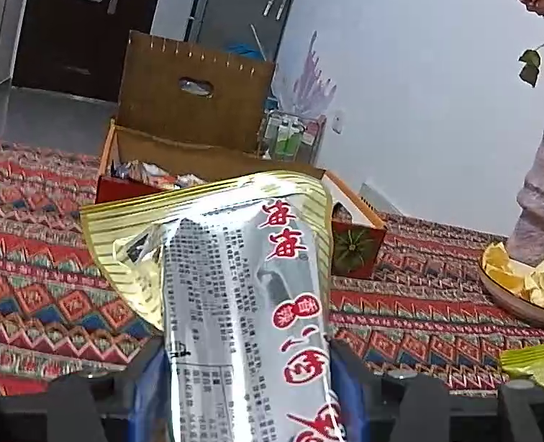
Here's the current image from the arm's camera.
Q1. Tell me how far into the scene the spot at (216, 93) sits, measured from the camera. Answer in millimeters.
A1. Maybe 1390 millimeters.

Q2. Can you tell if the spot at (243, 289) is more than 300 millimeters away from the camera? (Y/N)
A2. N.

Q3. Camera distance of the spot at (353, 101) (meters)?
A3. The spot at (353, 101) sits about 2.081 meters away.

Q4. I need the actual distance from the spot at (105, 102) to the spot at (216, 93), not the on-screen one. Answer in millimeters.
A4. They're about 3553 millimeters apart.

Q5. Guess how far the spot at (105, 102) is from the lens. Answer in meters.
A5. That's 4.596 meters.

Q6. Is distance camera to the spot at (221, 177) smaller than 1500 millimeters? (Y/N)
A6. Y.

